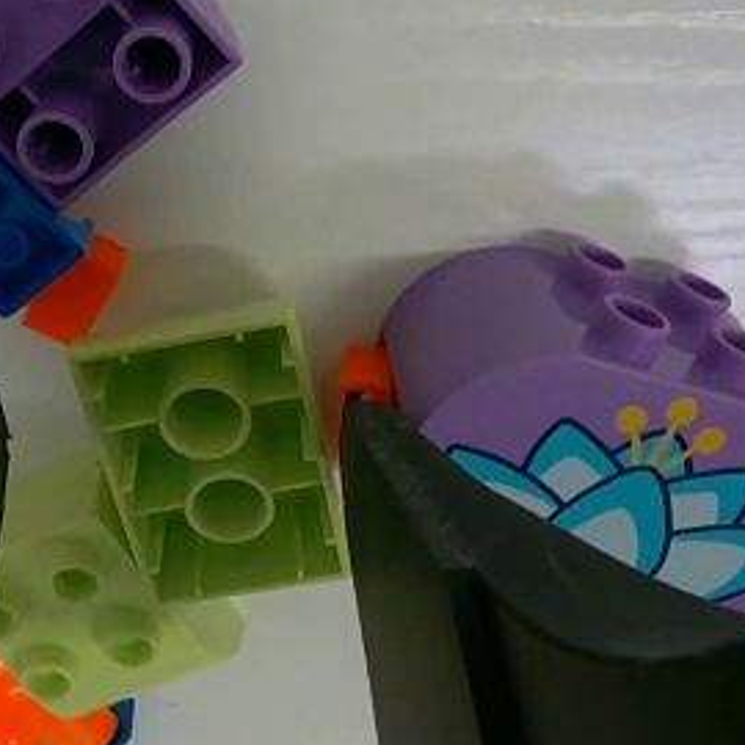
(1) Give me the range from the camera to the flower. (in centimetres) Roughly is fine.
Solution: ~14 centimeters
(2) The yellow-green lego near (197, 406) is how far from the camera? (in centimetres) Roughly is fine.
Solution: ~16 centimeters
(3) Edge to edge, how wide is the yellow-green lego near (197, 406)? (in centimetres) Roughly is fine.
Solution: ~3 centimeters
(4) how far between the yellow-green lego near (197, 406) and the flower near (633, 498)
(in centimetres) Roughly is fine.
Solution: ~6 centimeters
